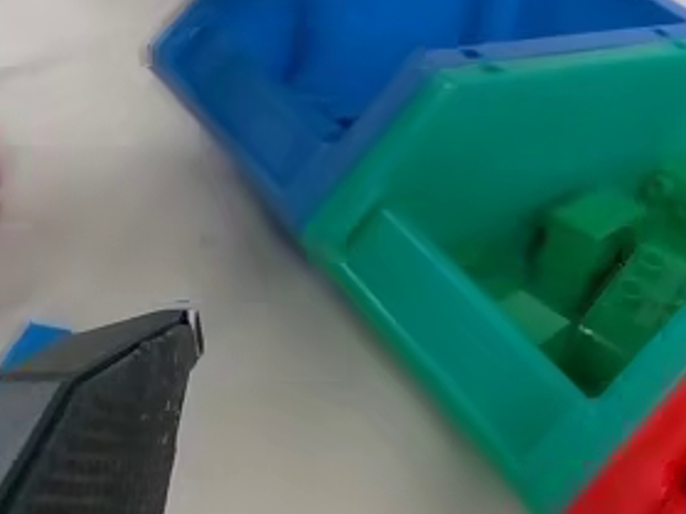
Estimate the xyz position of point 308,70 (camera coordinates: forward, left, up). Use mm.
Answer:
(395, 13, 75)

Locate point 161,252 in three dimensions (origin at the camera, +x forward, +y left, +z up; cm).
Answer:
(33.0, 5.8, 0.2)

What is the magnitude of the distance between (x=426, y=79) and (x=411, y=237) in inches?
1.88

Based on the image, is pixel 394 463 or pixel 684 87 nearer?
pixel 394 463

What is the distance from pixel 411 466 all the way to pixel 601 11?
217 millimetres

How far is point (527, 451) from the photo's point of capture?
0.234m

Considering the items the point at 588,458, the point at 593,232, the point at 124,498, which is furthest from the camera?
the point at 593,232

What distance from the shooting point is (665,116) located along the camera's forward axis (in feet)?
1.122

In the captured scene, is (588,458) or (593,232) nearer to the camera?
(588,458)

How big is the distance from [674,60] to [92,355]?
0.289 metres

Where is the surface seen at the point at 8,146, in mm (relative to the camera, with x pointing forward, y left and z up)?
(371, 119, 40)

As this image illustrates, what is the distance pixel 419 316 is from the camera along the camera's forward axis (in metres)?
0.264

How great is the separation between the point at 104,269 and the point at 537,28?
8.43 inches

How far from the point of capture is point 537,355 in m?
0.240

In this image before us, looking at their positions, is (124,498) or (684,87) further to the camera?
(684,87)

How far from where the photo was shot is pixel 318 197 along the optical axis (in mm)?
293

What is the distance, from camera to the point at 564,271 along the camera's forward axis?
0.316m

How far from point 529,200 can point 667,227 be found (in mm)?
52

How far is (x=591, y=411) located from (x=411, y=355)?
5.5 cm

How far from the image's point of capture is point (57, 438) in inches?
2.89

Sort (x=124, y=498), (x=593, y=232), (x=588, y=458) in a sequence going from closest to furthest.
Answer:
1. (x=124, y=498)
2. (x=588, y=458)
3. (x=593, y=232)

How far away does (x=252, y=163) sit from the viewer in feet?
1.039

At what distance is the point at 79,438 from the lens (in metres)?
0.076
